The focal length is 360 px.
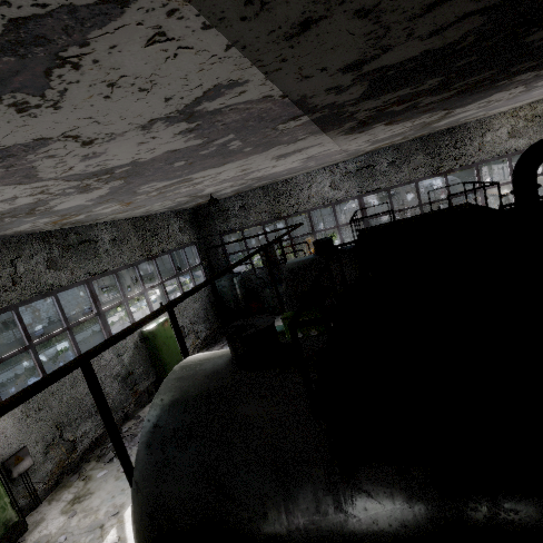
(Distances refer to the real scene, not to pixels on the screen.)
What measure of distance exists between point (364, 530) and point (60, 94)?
453 cm

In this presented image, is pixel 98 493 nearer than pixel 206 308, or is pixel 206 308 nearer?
pixel 98 493

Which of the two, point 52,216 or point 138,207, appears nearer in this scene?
point 52,216

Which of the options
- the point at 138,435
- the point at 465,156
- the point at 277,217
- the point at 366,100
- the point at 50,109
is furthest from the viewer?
the point at 277,217

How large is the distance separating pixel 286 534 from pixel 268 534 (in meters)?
0.19

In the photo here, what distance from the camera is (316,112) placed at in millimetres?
5862

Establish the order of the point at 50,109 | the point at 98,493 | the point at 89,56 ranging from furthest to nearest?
the point at 98,493
the point at 50,109
the point at 89,56

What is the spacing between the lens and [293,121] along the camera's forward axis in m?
6.02

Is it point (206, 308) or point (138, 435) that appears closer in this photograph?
point (138, 435)

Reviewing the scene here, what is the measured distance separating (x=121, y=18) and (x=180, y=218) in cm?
1723

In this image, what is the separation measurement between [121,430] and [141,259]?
22.1ft

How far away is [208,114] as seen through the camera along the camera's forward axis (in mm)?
4324

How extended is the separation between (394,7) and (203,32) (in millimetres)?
1623

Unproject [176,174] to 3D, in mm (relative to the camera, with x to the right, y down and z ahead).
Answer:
(-2067, -2109, 7803)

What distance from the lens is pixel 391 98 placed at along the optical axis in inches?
252

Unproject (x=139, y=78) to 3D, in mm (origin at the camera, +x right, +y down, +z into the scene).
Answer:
(-1063, -1554, 2917)

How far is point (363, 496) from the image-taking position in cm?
329

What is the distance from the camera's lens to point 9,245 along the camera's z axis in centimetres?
1004

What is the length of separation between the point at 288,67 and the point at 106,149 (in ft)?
8.27

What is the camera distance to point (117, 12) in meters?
2.05

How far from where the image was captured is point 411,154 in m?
16.8

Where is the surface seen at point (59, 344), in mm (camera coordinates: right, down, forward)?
(-17415, 6007, 29285)

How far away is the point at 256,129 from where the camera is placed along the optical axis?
582 centimetres
